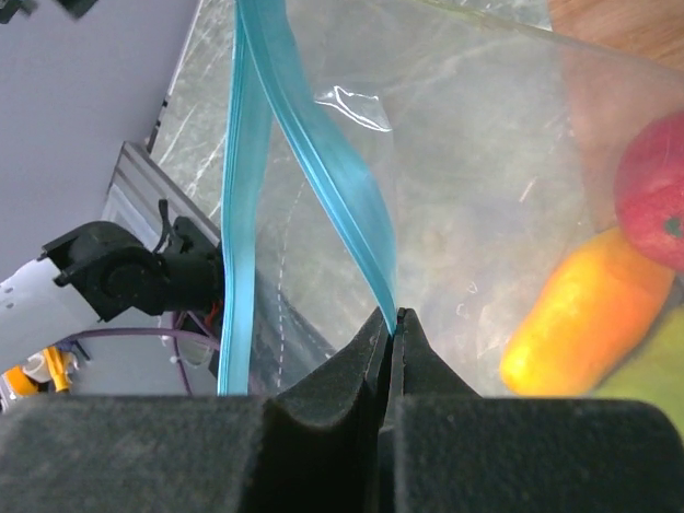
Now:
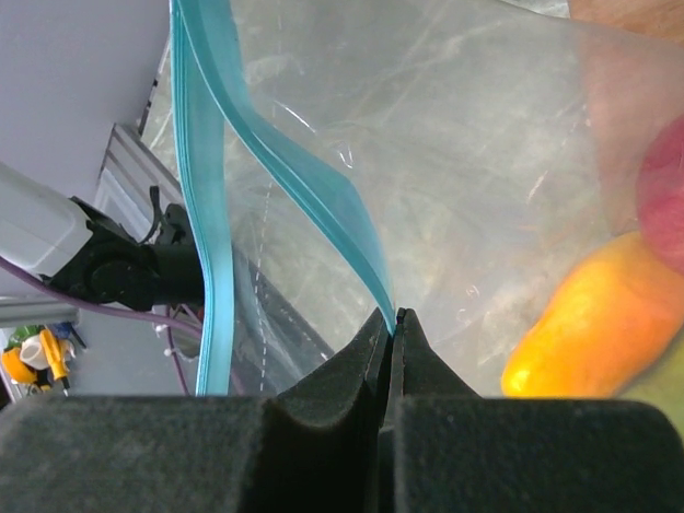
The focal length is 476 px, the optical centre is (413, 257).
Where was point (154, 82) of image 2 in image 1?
[164, 103]
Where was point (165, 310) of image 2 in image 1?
[172, 319]
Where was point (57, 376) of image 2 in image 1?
[59, 388]
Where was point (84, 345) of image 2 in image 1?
[88, 356]
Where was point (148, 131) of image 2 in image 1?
[157, 149]
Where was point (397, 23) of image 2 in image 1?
[399, 46]
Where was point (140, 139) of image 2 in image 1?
[149, 156]
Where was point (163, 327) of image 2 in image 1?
[168, 337]
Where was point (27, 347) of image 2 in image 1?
[31, 360]
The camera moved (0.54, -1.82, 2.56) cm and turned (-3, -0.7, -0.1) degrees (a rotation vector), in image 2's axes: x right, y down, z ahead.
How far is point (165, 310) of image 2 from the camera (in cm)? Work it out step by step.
Match in image 1: (172, 319)
Lens distortion: small
Corrected for the turn = (172, 319) rotated by (3, 0.7, 0.1) degrees = (180, 293)
Disparity in y = 293 - 310 = -17 px
Pixels from centre = 293 - 257 = 36 px
Depth = (focal length · move down - pixels from centre · move ahead) / disparity = (476 · (-1.82) - 36 · 2.56) / (-17) = (-866.32 - 92.16) / (-17) = -958.48 / (-17) = 56.4 cm
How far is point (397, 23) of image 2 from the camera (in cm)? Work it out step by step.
Match in image 1: (399, 46)
Lens distortion: small
Corrected for the turn = (399, 46) rotated by (3, 0.7, 0.1) degrees = (405, 15)
Disparity in x = 405 - 397 = 8 px, too small to triangulate
Depth by eye ≈ 37.3 cm
